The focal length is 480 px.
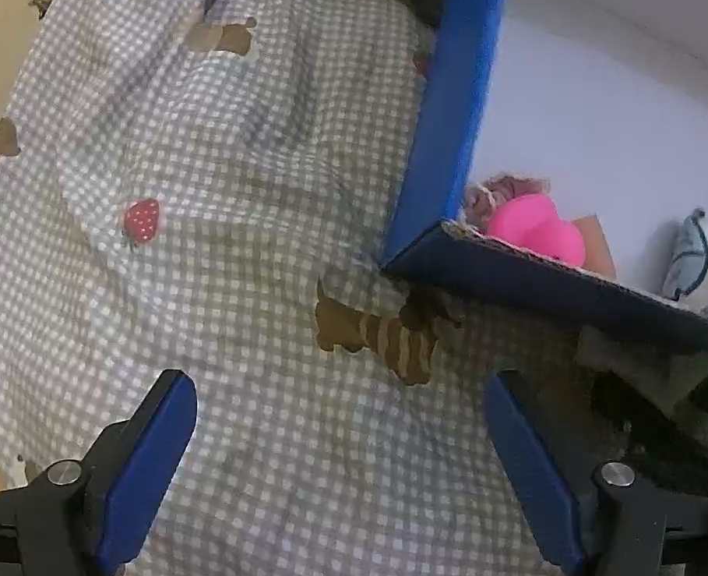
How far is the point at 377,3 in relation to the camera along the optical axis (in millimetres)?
282

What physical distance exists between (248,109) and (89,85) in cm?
10.3

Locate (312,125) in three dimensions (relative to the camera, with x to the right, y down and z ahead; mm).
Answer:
(-23, -91, 257)

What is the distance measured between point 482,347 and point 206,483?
0.454 feet

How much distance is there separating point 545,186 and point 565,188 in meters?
0.023

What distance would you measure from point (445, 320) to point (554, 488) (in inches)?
5.98

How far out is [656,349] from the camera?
219mm

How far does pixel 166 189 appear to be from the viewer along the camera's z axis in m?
0.227

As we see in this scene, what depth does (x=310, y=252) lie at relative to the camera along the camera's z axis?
21.5cm

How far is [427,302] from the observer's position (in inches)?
8.91

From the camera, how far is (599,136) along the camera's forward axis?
252 millimetres

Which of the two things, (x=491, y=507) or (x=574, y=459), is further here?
(x=491, y=507)

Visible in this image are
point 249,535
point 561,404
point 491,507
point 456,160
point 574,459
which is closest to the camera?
point 574,459

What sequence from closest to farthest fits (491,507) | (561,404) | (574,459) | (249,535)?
(574,459), (249,535), (491,507), (561,404)

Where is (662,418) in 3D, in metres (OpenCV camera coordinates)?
(0.132, 0.059, 0.170)

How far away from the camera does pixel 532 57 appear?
0.838 feet

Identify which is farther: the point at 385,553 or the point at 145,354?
the point at 145,354

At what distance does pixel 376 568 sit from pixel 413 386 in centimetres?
8.3

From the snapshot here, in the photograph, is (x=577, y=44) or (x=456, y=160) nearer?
(x=456, y=160)

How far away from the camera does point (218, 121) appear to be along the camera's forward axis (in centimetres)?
23.7

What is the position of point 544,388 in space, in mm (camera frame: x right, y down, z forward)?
(92, 50, 217)

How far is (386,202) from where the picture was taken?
0.243 metres

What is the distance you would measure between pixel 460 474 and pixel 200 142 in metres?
0.206
